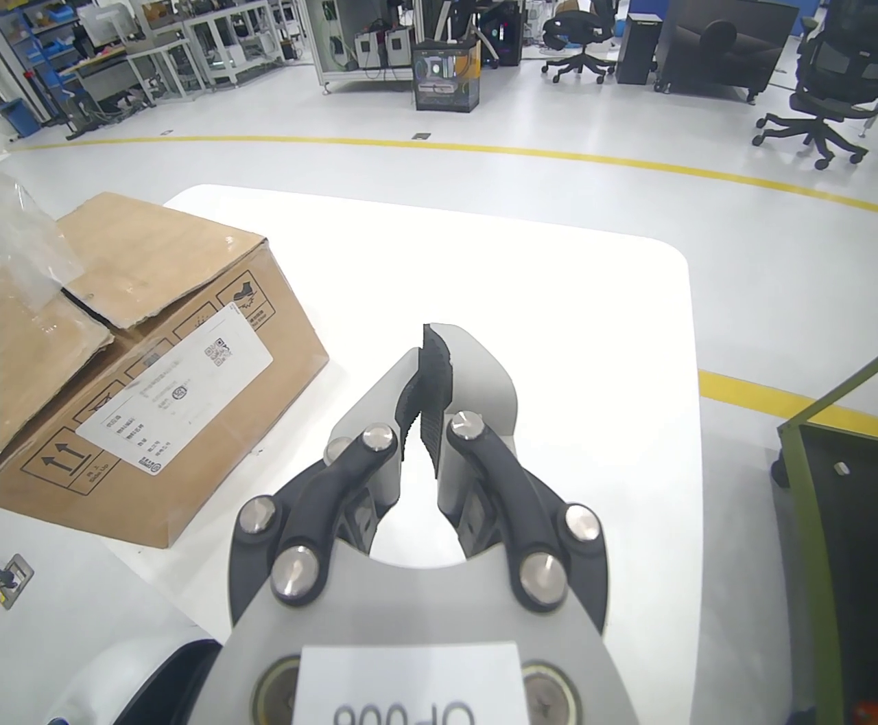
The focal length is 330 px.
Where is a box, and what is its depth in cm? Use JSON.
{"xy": [138, 386], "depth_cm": 22.1}
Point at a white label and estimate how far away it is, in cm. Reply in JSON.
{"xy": [169, 404], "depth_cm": 24.4}
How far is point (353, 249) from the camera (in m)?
0.52
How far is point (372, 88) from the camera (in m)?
3.03
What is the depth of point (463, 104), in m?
2.42
